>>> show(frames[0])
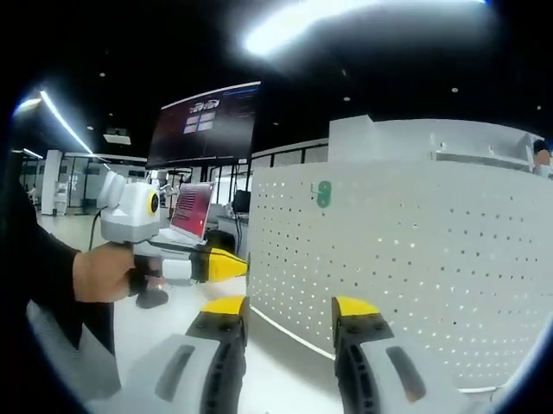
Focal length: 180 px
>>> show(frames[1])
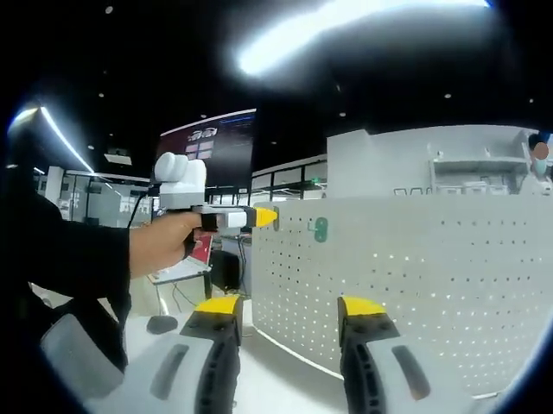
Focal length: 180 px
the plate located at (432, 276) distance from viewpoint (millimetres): 182
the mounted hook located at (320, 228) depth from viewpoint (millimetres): 326
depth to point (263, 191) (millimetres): 5104
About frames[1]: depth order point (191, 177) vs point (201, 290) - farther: point (201, 290)
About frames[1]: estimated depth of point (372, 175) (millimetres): 2555
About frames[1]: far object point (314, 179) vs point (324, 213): point (314, 179)
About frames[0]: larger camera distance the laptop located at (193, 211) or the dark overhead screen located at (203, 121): laptop
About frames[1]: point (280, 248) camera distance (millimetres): 395
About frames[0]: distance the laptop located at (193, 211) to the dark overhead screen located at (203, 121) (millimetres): 393
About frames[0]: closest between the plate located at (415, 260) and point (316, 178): plate located at (415, 260)
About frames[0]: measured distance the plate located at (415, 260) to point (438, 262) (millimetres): 36
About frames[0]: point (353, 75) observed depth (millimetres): 1750
